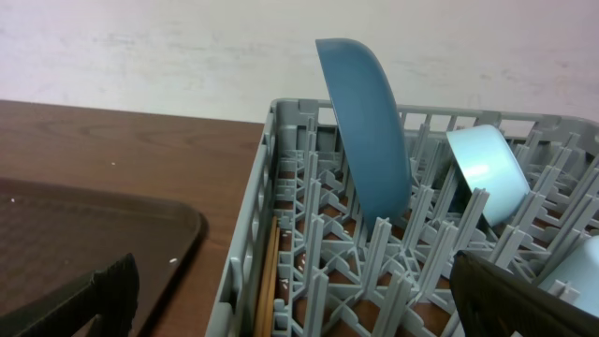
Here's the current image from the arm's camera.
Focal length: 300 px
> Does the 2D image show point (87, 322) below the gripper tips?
Yes.
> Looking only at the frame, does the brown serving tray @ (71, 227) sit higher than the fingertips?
Yes.
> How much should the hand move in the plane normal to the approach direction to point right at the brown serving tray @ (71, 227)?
The gripper should go 0.25m to the left and 0.13m down.
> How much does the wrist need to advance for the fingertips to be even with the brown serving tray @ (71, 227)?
The brown serving tray is 0.20m ahead.
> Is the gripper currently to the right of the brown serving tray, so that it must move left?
yes
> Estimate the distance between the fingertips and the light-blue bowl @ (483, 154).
Around 0.29m to the light-blue bowl @ (483, 154).
